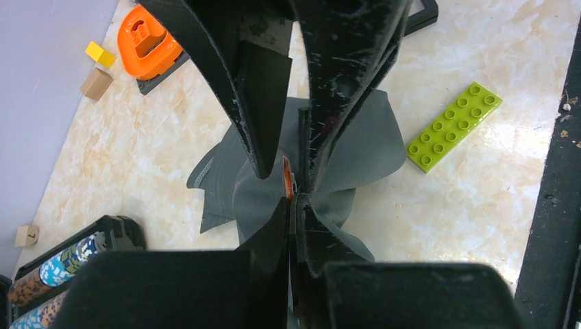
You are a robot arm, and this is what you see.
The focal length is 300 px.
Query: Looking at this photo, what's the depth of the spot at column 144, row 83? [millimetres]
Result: 479
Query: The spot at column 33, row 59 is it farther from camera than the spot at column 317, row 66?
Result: Yes
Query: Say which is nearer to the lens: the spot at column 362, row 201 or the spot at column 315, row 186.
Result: spot at column 315, row 186
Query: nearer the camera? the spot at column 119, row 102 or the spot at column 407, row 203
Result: spot at column 407, row 203
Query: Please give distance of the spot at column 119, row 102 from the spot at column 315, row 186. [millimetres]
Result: 499
